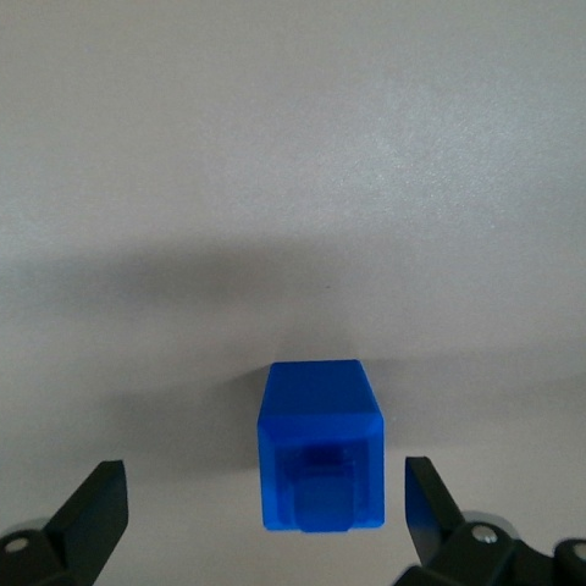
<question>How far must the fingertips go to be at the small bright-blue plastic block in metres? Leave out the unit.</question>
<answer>0.025</answer>
